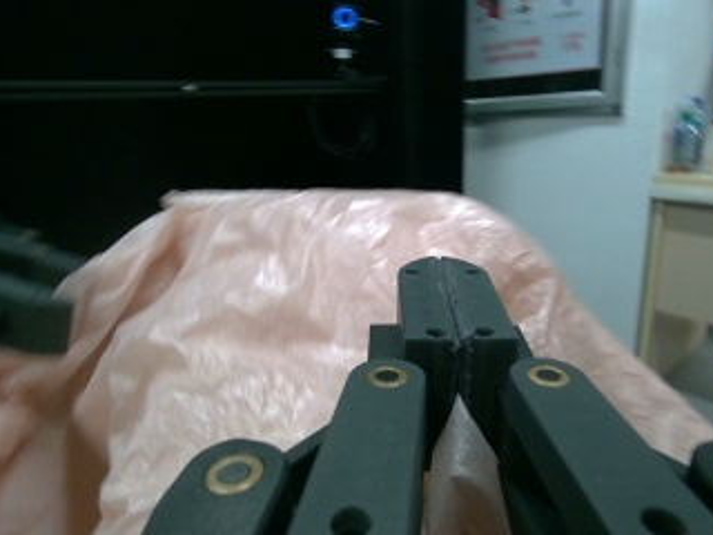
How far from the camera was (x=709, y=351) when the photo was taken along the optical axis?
1746 mm

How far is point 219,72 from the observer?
1.344 m

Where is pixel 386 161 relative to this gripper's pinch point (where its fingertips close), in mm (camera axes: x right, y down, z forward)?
(90, -374, 1567)

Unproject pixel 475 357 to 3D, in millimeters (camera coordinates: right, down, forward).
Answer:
(20, 15, 79)

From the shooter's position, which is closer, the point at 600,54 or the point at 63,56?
the point at 63,56

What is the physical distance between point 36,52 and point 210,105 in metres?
0.389

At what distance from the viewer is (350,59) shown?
60.94 inches

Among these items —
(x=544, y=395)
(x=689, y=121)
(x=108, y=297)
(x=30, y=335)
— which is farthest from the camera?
(x=689, y=121)

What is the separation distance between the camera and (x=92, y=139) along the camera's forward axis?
3.992ft

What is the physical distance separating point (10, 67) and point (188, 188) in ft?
1.481

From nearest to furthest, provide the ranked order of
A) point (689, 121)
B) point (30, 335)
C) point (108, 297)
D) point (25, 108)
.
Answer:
1. point (30, 335)
2. point (108, 297)
3. point (25, 108)
4. point (689, 121)

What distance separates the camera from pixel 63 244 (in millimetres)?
1234

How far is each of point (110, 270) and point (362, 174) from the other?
151.7 cm

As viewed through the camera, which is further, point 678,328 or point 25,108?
point 678,328

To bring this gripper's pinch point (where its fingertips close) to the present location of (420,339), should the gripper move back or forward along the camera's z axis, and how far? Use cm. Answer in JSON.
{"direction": "back", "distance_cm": 3.1}

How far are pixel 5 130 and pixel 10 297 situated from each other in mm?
1186

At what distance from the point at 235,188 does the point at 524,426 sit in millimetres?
1477

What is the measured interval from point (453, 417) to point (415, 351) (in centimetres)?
1.3

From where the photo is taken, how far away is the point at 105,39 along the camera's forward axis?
1181 millimetres

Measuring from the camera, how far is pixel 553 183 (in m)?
1.577

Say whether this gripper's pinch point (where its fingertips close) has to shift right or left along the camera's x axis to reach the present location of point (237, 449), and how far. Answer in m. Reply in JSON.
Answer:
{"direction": "left", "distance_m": 0.032}

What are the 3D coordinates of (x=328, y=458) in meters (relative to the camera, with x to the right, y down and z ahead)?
(-0.003, 0.022, 0.056)

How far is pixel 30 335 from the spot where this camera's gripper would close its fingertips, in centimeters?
14.9

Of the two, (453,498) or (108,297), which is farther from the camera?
(108,297)

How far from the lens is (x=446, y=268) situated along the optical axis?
11.7 centimetres

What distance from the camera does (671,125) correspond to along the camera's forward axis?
1.306 m

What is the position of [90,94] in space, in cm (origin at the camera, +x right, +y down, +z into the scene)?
(-61.2, -40.0, 116.7)
